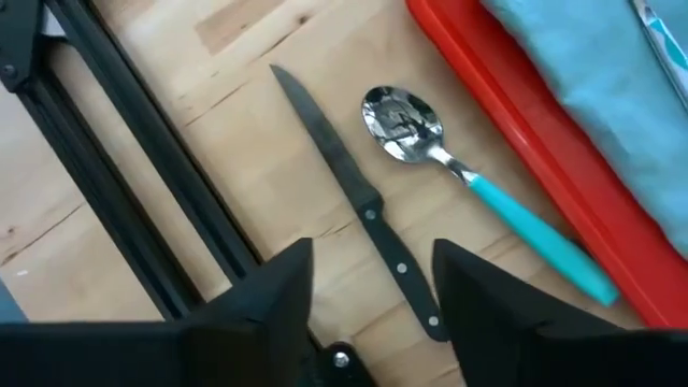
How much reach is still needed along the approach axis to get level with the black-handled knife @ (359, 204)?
Roughly 11.6 centimeters.
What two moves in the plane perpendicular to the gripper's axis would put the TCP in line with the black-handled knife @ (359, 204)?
Shift 0.2 centimeters to the left and 2.8 centimeters down.
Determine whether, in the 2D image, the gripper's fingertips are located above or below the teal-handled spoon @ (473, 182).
The gripper's fingertips appear below the teal-handled spoon @ (473, 182) in the 2D image.
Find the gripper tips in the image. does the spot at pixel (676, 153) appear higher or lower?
The spot at pixel (676, 153) is higher in the image.
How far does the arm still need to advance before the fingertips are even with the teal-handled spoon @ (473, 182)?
Approximately 11.0 centimeters.
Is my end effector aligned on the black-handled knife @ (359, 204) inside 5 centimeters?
yes
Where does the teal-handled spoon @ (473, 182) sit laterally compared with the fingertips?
Close to 6.9 centimeters to the right.
